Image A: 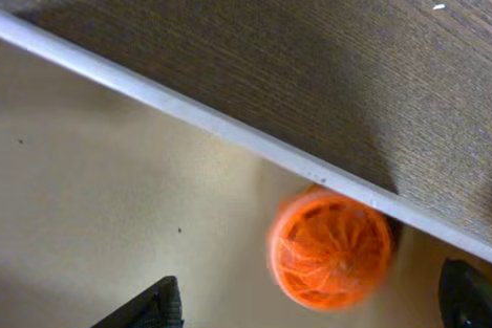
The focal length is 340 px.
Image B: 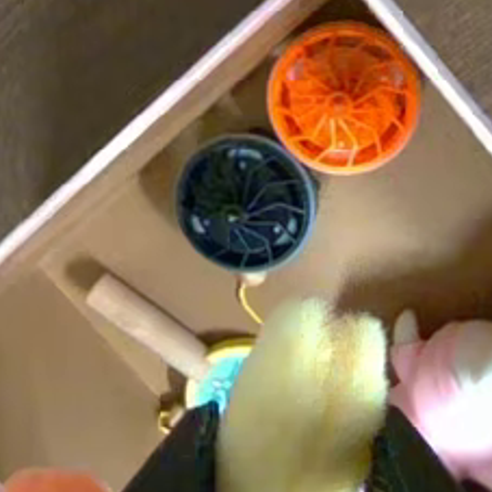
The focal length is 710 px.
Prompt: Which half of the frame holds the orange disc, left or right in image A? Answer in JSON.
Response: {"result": "right"}

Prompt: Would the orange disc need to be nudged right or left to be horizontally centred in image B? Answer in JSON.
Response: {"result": "left"}

